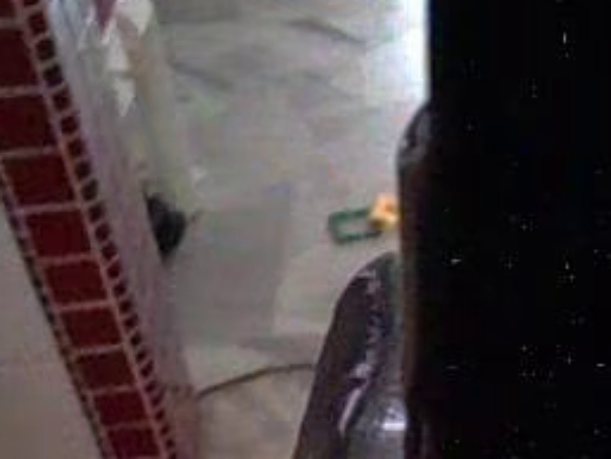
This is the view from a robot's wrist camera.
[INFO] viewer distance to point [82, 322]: 34.4 inches
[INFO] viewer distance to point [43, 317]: 34.7 inches
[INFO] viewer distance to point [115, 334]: 34.7 inches
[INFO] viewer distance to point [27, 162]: 30.9 inches
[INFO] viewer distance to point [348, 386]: 2.9 inches
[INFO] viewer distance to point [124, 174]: 36.4 inches
